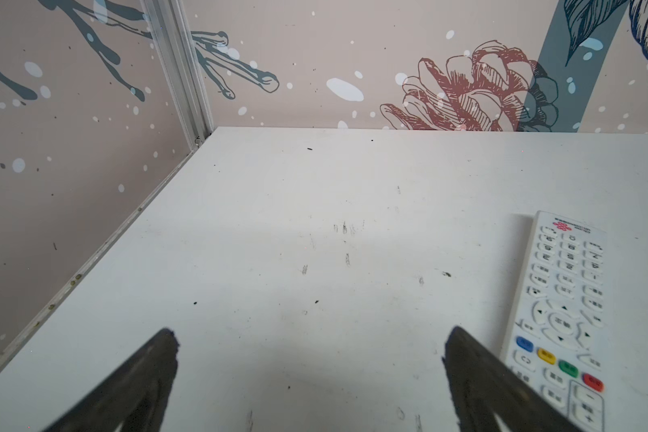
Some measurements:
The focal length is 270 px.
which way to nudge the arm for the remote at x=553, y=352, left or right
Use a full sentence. With respect to the fingers, the remote at x=553, y=352 is located on the right.
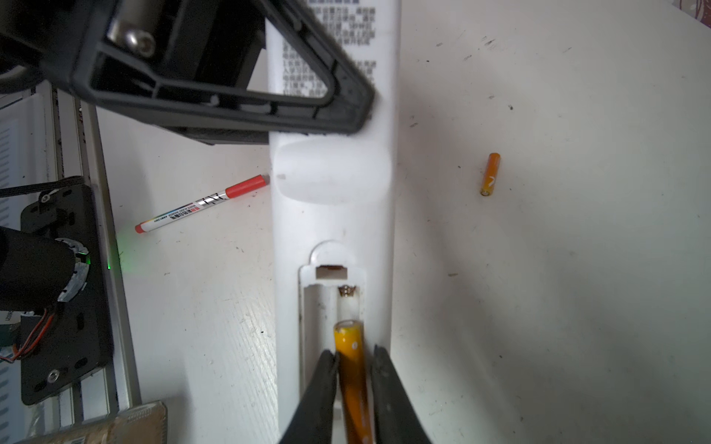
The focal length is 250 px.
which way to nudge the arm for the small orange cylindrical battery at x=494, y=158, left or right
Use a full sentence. With respect to the fingers, the small orange cylindrical battery at x=494, y=158 is located on the right.
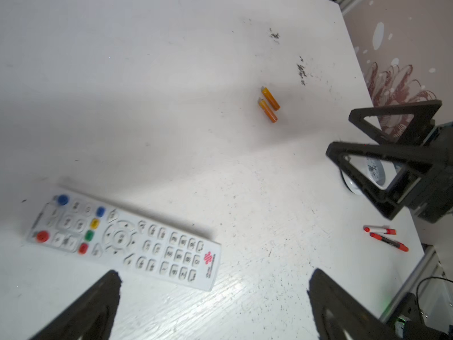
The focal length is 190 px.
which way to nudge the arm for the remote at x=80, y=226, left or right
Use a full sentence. With respect to the fingers, the remote at x=80, y=226 is located on the left.
